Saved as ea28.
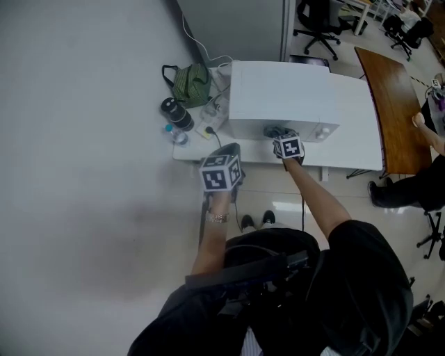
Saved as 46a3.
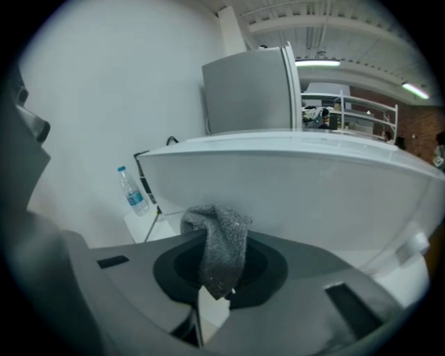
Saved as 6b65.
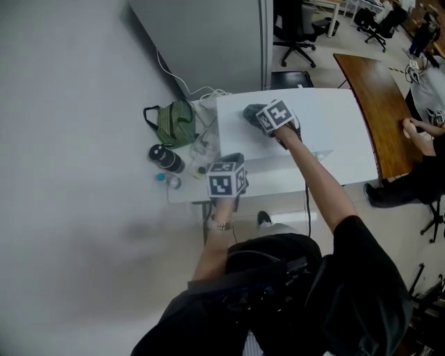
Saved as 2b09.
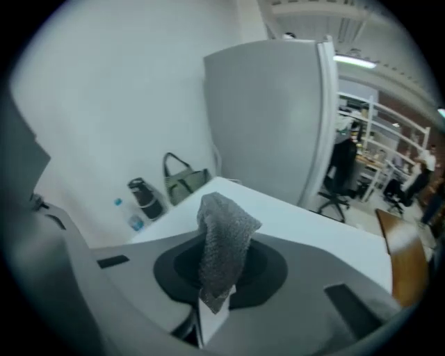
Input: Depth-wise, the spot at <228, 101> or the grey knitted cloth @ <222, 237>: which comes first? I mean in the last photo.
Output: That's the grey knitted cloth @ <222, 237>.
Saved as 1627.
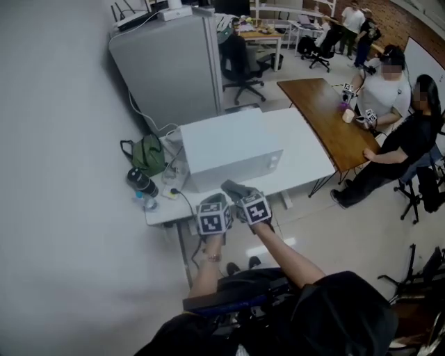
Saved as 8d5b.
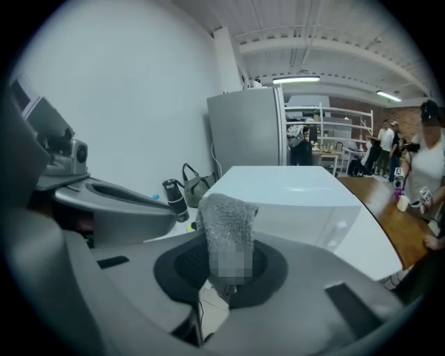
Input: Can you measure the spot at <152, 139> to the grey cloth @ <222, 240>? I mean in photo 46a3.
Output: About 61.5 cm apart.
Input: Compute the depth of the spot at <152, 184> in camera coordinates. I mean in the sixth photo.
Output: Roughly 51.3 cm from the viewpoint.
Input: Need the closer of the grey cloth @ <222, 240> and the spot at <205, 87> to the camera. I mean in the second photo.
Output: Closer: the grey cloth @ <222, 240>
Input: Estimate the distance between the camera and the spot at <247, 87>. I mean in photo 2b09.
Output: About 37.4 cm.
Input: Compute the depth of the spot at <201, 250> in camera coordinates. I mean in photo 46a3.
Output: Approximately 7.9 cm.
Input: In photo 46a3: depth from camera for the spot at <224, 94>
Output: It's about 55.0 cm away.
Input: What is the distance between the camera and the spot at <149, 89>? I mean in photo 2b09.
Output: Somewhere near 35.0 cm.
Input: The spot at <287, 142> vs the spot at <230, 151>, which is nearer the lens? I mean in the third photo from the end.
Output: The closer one is the spot at <287, 142>.
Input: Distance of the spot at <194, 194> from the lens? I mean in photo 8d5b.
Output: Its depth is about 65.4 cm.
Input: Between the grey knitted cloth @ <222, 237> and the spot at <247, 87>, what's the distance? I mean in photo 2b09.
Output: Approximately 54.4 cm.
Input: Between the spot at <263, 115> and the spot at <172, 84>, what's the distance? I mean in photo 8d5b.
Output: The distance is about 68.0 cm.
